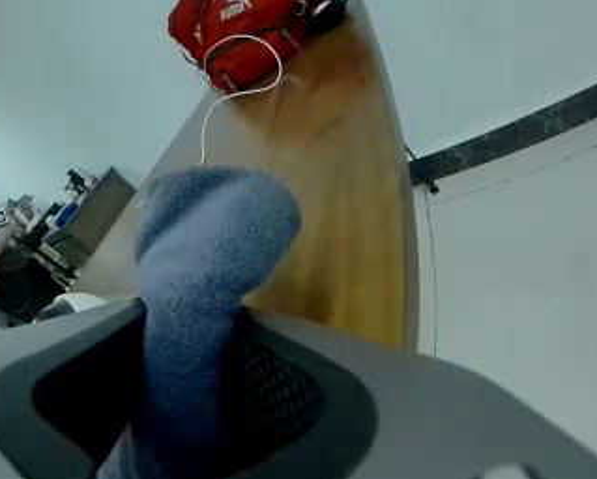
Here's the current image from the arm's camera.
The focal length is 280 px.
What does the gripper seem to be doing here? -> Holding a cloth
At what distance from the camera does the blue cloth near (195, 337) appear? -> 0.086 m
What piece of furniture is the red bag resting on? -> Table
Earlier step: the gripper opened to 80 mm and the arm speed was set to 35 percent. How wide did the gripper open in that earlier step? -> The gripper opened to 80 mm.
How far is the spot at pixel (92, 68) located from the spot at pixel (392, 135)? -> 1.259 m
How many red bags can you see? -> There is one red bag.
